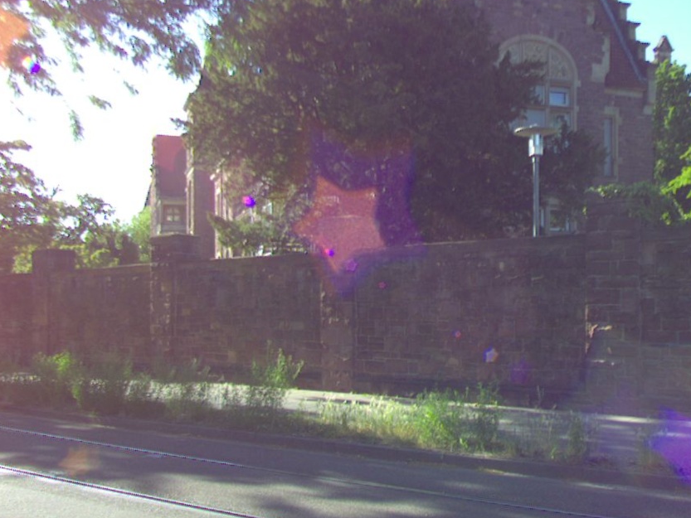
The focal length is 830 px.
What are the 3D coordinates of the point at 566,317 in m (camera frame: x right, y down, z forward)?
(2.93, 0.75, 10.71)

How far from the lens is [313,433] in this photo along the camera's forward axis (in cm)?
933

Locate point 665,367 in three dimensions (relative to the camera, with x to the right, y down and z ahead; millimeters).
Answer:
(3909, 1286, 9774)

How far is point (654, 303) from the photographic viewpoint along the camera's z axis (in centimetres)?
994

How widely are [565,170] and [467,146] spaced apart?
11.8 feet

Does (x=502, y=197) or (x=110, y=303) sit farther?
(x=502, y=197)

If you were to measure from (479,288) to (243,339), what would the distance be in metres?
5.17

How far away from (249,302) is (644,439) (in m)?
8.32

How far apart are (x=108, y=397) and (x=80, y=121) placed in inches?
421

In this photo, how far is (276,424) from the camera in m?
9.87

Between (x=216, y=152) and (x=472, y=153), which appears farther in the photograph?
(x=216, y=152)

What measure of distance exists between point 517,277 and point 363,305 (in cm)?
288

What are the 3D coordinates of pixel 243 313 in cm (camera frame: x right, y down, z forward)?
(-181, 97, 1515)

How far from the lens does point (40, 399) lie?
13108mm

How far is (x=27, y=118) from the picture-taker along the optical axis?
21.1m

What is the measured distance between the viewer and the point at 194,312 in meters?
16.2

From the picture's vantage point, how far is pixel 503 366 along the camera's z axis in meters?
11.4

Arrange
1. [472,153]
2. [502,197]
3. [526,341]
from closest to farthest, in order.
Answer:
[526,341] < [472,153] < [502,197]

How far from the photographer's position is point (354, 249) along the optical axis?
525 inches

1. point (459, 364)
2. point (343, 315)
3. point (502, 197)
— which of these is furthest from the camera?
point (502, 197)

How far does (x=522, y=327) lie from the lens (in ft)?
36.6

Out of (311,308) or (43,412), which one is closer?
(43,412)

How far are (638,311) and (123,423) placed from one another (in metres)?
6.84
